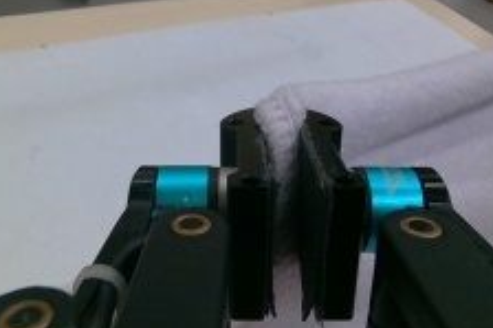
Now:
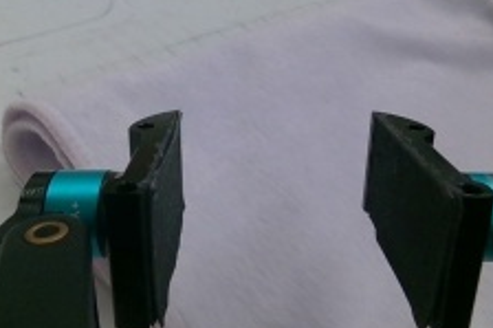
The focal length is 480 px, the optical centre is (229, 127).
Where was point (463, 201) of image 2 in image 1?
on the gripper
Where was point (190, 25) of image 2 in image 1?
hidden
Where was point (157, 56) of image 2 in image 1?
out of view
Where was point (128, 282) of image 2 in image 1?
on the gripper
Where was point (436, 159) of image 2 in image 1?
on the gripper
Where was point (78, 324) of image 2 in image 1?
on the gripper
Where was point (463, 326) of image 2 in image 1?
on the gripper
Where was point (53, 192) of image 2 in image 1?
on the gripper
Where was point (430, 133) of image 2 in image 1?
on the gripper
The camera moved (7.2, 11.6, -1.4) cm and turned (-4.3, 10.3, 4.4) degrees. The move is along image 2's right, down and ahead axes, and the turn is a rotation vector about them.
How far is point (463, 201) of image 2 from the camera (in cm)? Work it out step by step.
Same point in image 1: it moves with the camera, so can't triangulate
Estimated depth: about 7.0 cm
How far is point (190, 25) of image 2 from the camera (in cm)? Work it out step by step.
Same point in image 1: hidden, so can't triangulate
Estimated depth: about 26.7 cm
